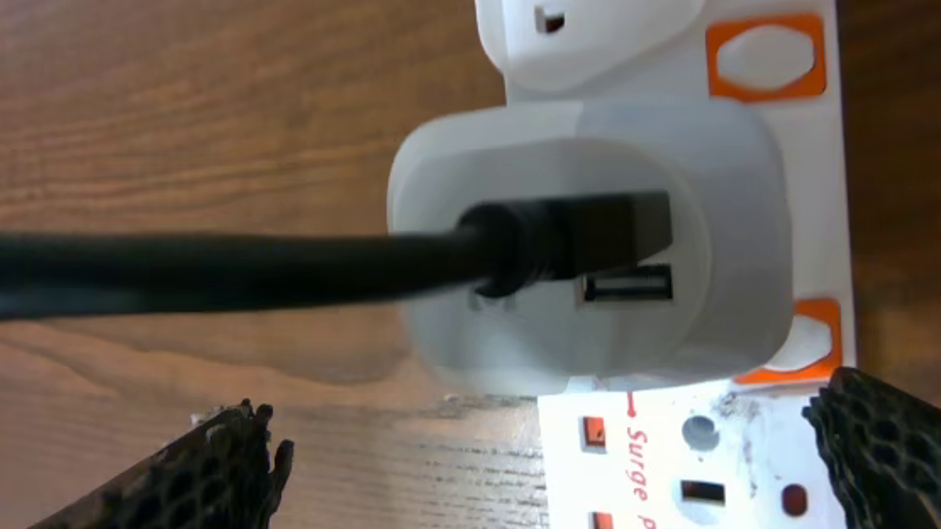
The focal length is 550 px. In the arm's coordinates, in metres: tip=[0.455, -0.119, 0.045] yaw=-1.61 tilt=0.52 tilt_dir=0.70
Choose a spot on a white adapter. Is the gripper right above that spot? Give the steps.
White adapter: pixel (541, 341)
Going straight down, the gripper lands at: (570, 386)
Gap right in the image ≈ 0.005 m, ignoring height (the point only appears left of the landing spot because of the viewpoint)
Gap up in the image ≈ 0.018 m
Image right, in the arm's axes = (cos(yaw), sin(yaw)) = (cos(-1.61), sin(-1.61)) = (-0.039, -0.999)
Image up, in the arm's axes = (-sin(yaw), cos(yaw)) = (0.999, -0.039)
Move = gap right × image right + gap up × image up = 0.005 × (-0.039, -0.999) + 0.018 × (0.999, -0.039) = (0.018, -0.006) m
Goal = tip + move = (0.455, -0.119) + (0.018, -0.006) = (0.473, -0.125) m
Distance to move = √(0.018² + (-0.006)²) = 0.019 m
Lined up (within 0.02 m)? 0.019 < 0.02, so yes
